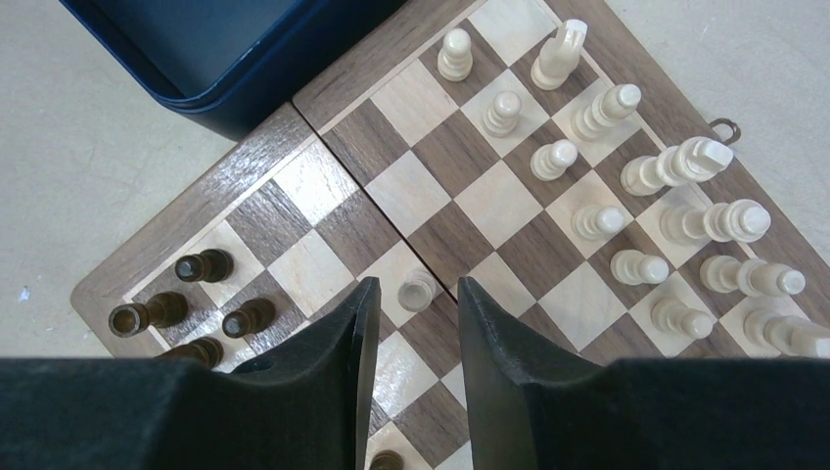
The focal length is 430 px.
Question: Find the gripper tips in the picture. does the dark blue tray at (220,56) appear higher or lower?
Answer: higher

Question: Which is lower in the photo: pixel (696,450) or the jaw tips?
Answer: pixel (696,450)

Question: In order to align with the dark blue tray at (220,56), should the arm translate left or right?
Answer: left

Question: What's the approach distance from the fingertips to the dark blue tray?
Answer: 134 mm

